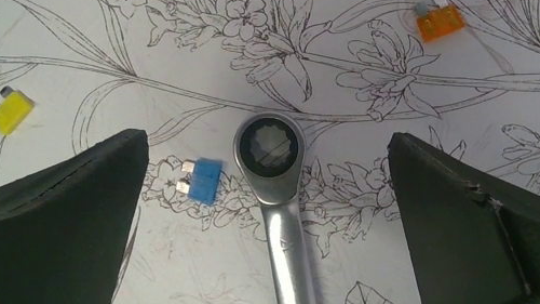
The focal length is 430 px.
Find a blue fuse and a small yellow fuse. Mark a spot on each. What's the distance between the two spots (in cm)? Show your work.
Blue fuse: pixel (200, 187), depth ≈ 19.6 cm
Small yellow fuse: pixel (8, 114), depth ≈ 21.1 cm
Difference across the image ≈ 10.5 cm
Depth difference = 21.1 - 19.6 = 1.5 cm
Distance = √(difference across the image² + depth difference²) = √(10.5² + 1.5²) = 10.6 cm
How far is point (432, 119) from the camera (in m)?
0.192
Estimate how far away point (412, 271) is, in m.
0.188
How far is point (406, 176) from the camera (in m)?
0.133
